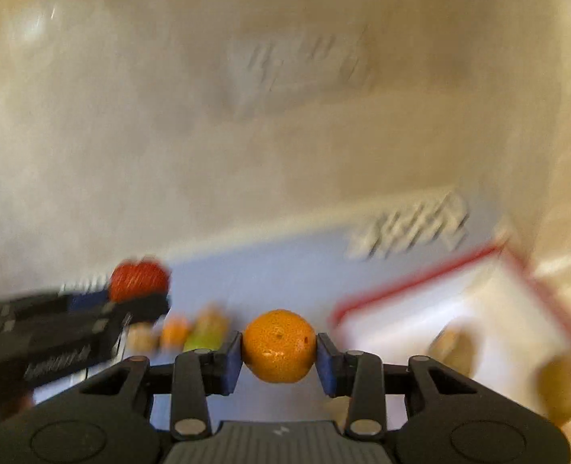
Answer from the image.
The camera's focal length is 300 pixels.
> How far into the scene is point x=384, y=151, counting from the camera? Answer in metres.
0.400
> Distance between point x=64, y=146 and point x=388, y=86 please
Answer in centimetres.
46.2
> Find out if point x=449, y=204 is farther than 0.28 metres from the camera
Yes.
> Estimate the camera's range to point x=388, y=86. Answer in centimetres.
34.3
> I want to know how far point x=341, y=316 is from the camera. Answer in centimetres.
26.6
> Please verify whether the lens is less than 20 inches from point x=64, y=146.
Yes.
